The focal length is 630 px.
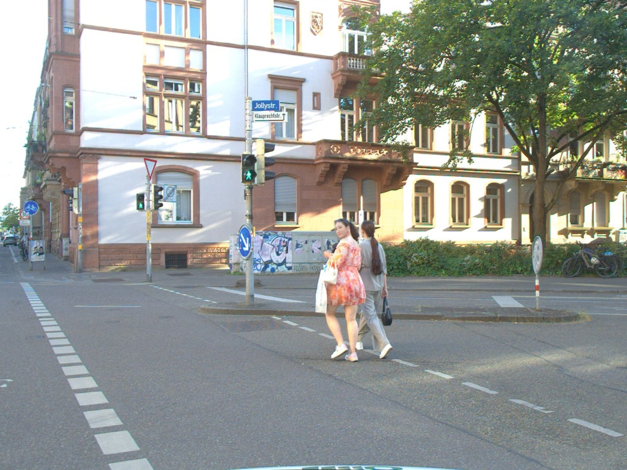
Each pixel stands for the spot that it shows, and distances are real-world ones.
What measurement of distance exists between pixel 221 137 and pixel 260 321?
18.5m

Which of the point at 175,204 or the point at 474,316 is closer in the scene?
the point at 474,316

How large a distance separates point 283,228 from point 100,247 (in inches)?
323

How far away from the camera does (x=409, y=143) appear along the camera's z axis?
3302 centimetres

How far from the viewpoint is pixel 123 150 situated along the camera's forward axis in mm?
26616

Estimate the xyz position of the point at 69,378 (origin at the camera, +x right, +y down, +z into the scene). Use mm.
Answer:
(-2606, 1462, 6804)

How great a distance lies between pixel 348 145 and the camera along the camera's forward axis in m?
30.2

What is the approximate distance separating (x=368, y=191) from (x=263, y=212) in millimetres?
5862

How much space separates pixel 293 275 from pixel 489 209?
16346 mm

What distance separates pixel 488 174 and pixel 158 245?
1867 cm

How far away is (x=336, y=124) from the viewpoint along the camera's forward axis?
3101 centimetres

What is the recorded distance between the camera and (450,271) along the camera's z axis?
77.2ft

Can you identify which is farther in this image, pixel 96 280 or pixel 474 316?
pixel 96 280

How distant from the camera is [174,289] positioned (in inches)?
760

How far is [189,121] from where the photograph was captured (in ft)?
92.0

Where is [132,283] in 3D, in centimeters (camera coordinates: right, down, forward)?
(-618, 157, 2163)

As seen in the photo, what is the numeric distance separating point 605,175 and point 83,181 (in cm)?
2931

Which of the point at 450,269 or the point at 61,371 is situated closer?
the point at 61,371

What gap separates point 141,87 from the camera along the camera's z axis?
88.8 ft

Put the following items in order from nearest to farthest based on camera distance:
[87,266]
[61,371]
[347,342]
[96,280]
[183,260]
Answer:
[61,371] → [347,342] → [96,280] → [87,266] → [183,260]

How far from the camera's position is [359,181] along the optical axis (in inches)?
1245

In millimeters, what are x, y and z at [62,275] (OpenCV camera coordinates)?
(-9911, 1518, 25035)

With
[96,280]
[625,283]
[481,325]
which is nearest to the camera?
[481,325]
